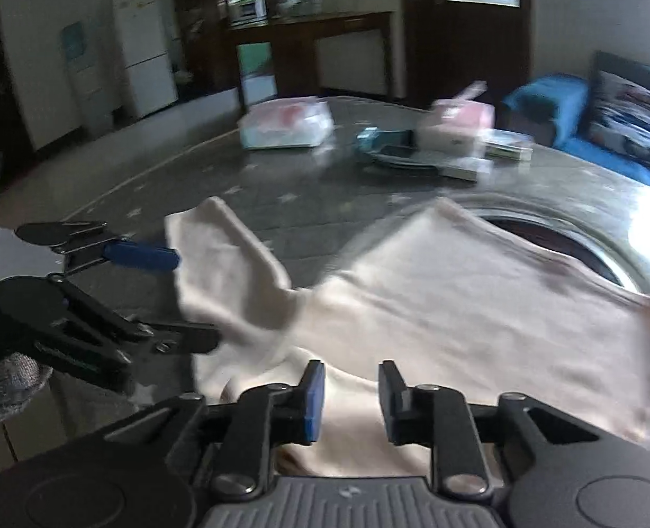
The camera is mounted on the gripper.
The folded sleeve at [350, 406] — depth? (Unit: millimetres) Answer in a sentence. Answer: The folded sleeve at [350, 406] sits 226mm from the camera.
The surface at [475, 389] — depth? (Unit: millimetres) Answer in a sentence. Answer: The surface at [475, 389] sits 242mm from the camera.
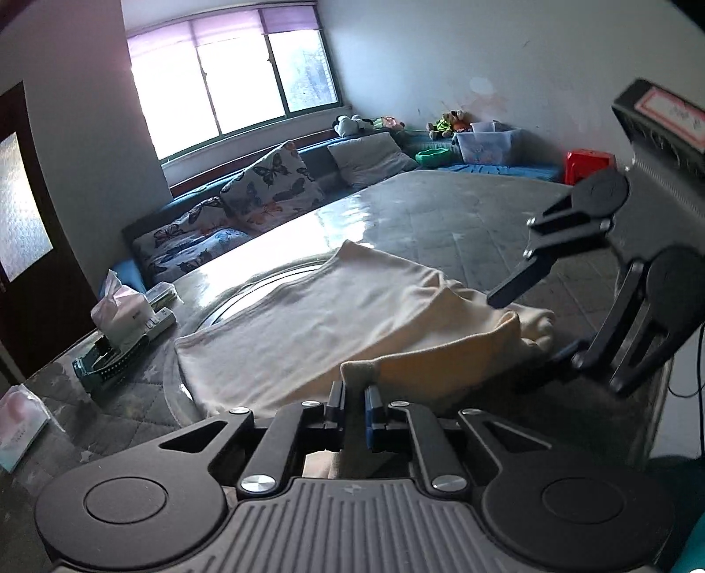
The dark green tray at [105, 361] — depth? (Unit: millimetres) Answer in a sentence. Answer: The dark green tray at [105, 361] sits 360mm from the camera.
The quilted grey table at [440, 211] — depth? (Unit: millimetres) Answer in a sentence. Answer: The quilted grey table at [440, 211] sits 536mm from the camera.
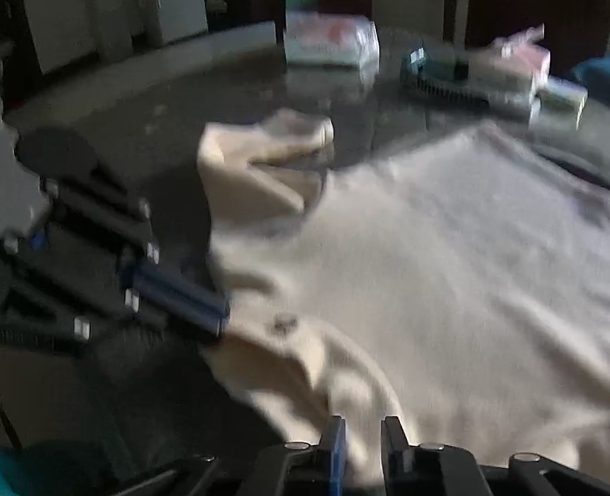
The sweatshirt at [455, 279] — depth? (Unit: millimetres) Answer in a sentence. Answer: The sweatshirt at [455, 279] sits 266mm from the camera.
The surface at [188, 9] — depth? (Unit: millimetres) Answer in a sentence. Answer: The surface at [188, 9] sits 3667mm from the camera.
